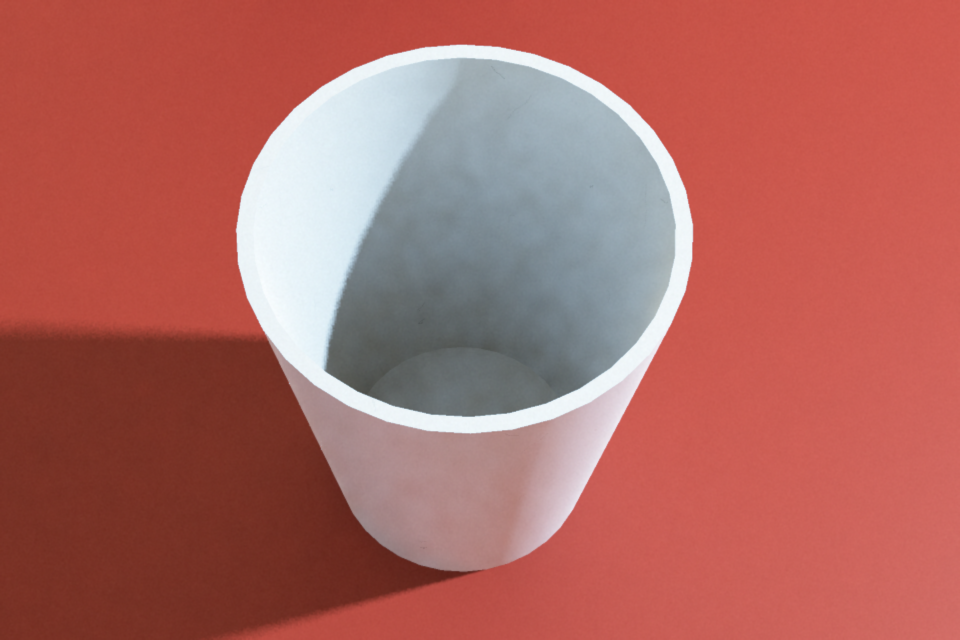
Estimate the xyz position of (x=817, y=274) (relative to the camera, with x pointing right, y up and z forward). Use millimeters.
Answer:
(83, 11, 419)

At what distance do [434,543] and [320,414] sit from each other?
6.0 cm

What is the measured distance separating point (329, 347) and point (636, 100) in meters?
0.12

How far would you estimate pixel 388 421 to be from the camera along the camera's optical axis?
0.29 metres

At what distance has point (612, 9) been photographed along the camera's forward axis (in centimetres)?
45.8

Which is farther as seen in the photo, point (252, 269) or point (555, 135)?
point (555, 135)

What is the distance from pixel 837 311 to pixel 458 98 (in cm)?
12.7

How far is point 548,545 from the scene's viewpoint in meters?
0.38

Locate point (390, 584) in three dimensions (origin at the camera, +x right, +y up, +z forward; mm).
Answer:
(-20, -59, 379)

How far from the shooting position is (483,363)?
40.1 centimetres

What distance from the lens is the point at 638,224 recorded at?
0.33m

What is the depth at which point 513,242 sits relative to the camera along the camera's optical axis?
0.37 m

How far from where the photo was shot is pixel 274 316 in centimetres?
29.8

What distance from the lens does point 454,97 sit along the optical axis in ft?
1.10

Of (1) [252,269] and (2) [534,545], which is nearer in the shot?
(1) [252,269]

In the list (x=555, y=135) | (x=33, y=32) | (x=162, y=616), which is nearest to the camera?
(x=555, y=135)

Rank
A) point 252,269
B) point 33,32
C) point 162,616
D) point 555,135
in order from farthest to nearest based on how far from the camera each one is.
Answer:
point 33,32 → point 162,616 → point 555,135 → point 252,269

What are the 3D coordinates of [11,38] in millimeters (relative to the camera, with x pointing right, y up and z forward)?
(-124, 74, 450)

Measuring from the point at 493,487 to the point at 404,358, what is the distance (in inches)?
3.37

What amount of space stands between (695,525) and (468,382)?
0.06 meters

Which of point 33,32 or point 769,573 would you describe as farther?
point 33,32

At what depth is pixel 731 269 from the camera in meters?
0.42

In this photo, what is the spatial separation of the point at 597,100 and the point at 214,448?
13.1cm
